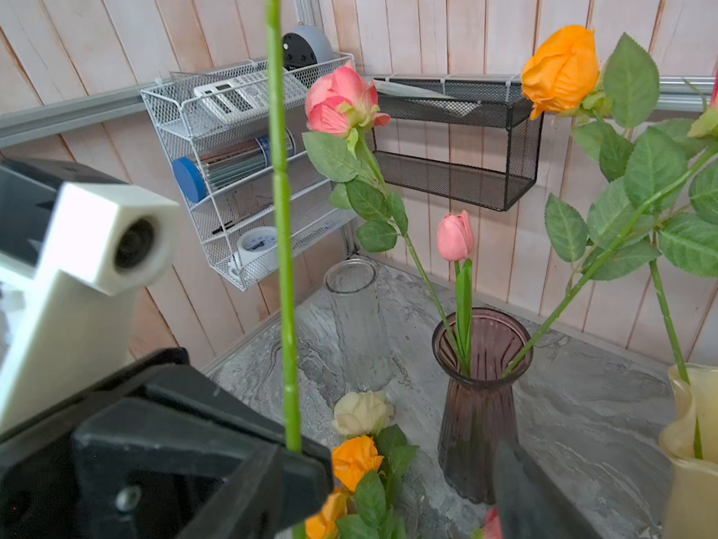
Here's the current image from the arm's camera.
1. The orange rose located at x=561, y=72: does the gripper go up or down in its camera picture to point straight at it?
up
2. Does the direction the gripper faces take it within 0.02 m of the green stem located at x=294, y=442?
No.
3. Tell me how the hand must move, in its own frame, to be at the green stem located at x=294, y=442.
0.037 m to the left, 0.031 m down, 0.030 m forward.
